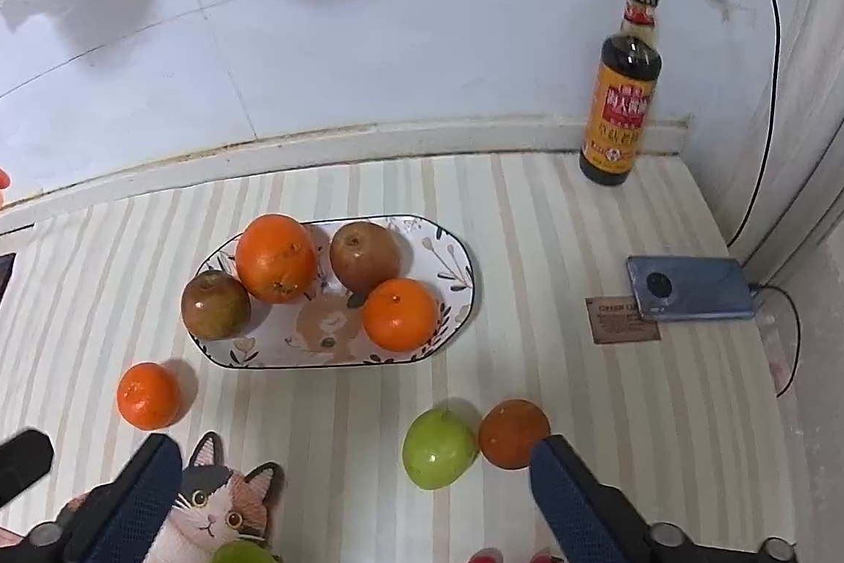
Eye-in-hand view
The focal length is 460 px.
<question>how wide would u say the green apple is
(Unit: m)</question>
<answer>0.059 m.</answer>
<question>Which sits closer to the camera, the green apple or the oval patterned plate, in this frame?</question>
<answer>The green apple.</answer>
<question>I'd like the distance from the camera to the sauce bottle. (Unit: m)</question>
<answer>0.350 m.</answer>
